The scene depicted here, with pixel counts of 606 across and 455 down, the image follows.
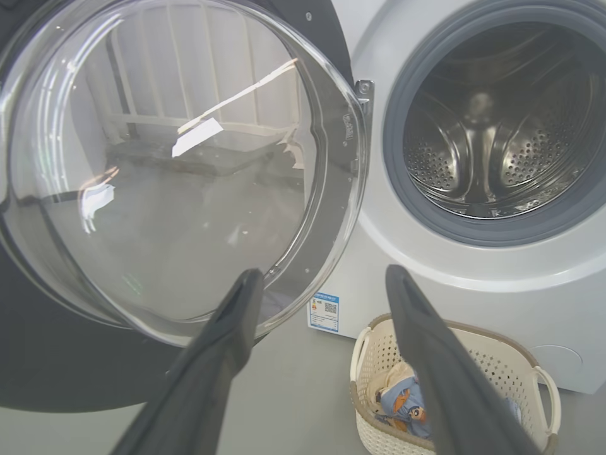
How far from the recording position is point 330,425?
54.2cm

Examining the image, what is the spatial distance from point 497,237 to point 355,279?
254 millimetres

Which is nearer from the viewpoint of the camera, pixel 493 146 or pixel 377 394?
pixel 377 394

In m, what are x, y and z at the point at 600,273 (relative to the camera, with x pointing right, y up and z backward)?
(0.432, -0.069, -0.414)

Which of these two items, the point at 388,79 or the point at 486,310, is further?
the point at 486,310

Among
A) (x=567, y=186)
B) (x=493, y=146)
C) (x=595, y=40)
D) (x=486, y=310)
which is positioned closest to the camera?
(x=595, y=40)

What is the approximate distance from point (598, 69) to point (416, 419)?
522 millimetres

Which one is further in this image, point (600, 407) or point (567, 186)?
point (600, 407)

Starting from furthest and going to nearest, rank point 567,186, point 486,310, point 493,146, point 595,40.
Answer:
1. point 493,146
2. point 486,310
3. point 567,186
4. point 595,40

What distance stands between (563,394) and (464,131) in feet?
1.871

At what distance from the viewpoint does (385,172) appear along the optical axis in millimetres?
481

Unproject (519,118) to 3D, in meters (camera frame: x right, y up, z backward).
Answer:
(0.464, 0.234, -0.625)

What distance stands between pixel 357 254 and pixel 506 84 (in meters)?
0.474

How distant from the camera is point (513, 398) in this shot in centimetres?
48.8

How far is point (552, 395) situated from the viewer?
0.414m

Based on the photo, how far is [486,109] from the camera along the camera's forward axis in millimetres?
645

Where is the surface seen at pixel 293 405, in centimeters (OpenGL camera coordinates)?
(-1.6, -32.2, -57.8)

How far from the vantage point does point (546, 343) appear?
502 mm

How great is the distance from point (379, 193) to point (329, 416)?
399 mm

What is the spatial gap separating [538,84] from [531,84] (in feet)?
0.037

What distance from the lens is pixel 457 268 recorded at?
0.515m

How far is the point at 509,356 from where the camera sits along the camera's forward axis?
0.509 meters

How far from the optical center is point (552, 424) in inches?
15.37
